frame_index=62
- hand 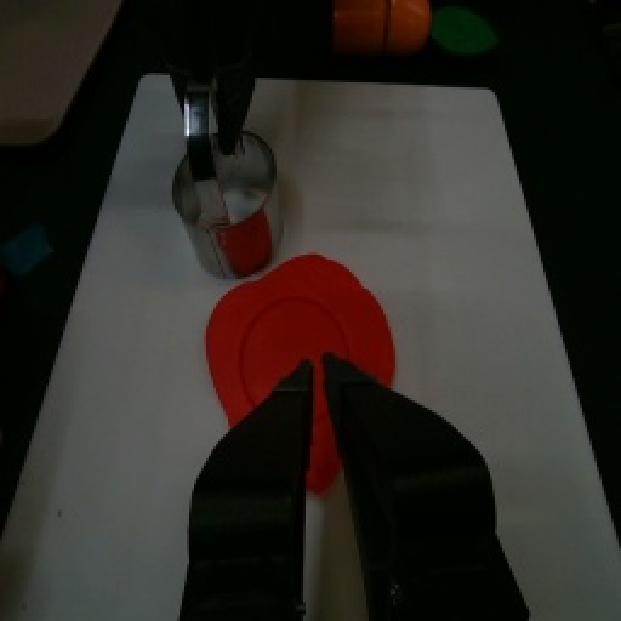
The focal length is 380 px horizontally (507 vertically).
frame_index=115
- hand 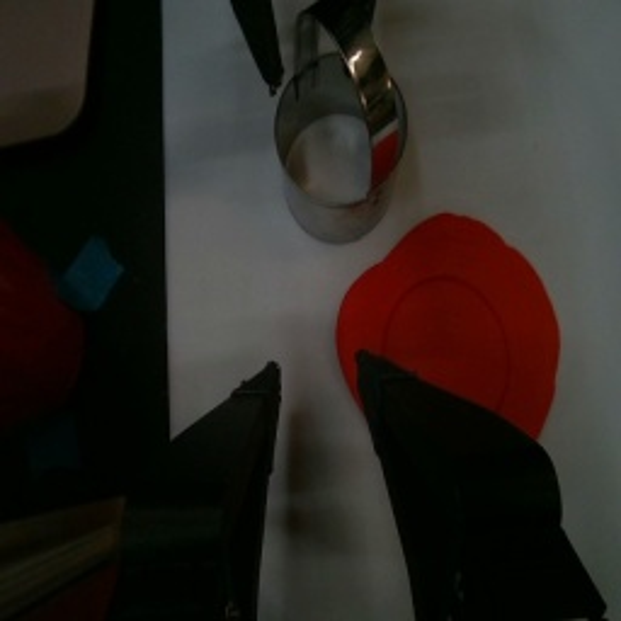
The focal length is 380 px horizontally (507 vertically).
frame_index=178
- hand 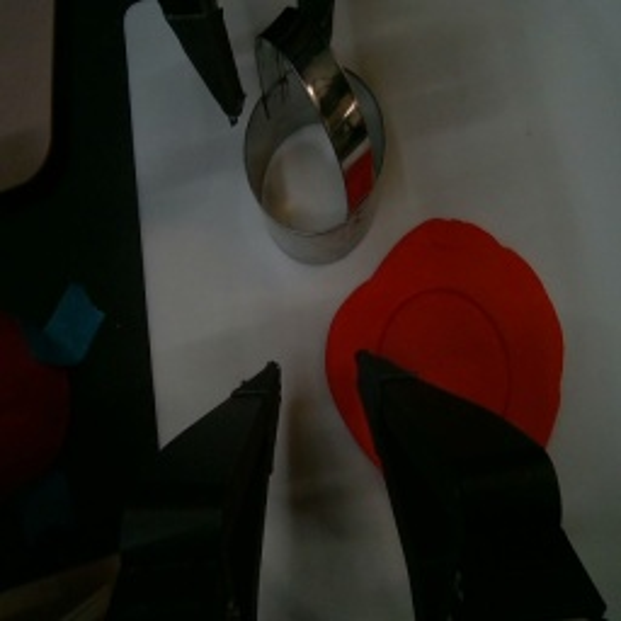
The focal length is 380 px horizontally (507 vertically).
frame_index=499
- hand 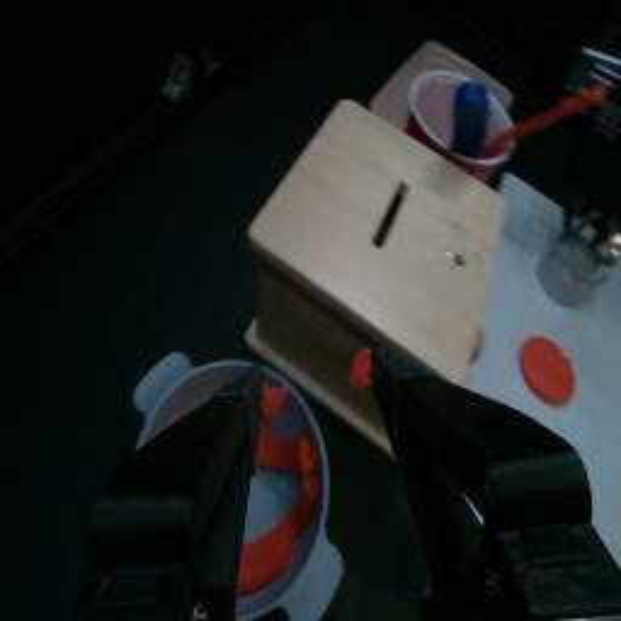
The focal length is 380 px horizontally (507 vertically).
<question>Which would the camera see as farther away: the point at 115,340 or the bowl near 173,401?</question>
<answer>the point at 115,340</answer>
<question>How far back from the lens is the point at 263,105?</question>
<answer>22.2 inches</answer>
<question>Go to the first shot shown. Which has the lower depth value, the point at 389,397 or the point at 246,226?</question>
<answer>the point at 389,397</answer>
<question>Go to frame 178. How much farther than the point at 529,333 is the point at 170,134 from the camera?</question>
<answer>1.5 inches</answer>
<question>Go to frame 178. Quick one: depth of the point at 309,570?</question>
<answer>6.2 inches</answer>
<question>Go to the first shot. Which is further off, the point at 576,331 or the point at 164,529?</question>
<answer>the point at 576,331</answer>
